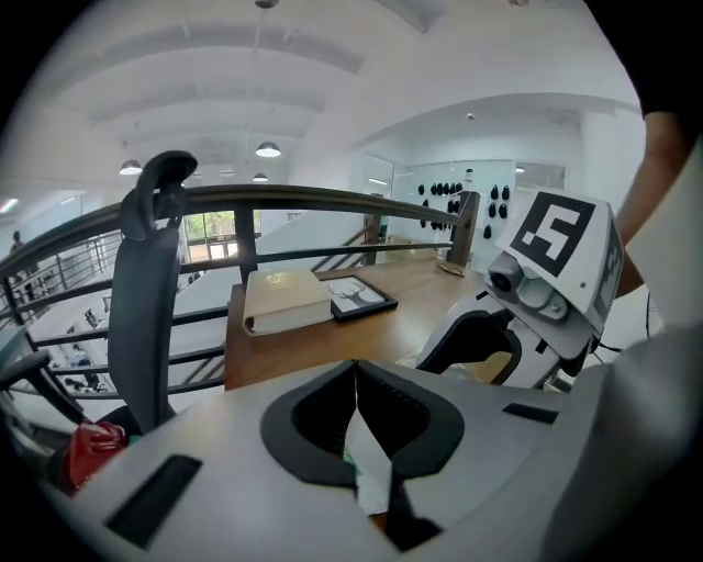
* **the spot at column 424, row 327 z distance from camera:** 0.305m.
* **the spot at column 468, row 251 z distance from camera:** 1.370m.
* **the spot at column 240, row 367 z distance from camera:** 0.189m.
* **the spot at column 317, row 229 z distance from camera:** 2.119m.
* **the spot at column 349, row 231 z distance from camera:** 2.424m.
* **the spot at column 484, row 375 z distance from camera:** 0.186m.
